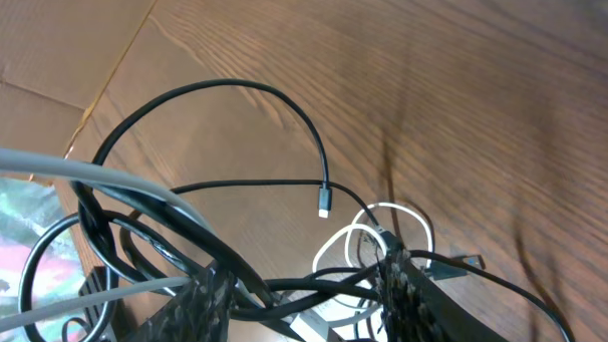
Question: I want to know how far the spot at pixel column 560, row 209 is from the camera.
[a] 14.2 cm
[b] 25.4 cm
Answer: b

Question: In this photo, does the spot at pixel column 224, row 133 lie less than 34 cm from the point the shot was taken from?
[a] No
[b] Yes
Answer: a

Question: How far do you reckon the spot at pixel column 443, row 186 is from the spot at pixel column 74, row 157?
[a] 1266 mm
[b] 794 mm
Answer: b

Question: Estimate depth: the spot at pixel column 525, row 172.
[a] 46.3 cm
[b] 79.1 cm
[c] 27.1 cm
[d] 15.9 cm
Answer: c

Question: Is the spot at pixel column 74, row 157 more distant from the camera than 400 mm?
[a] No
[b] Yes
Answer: b

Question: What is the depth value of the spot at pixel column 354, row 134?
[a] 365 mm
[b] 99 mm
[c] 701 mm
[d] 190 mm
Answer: a

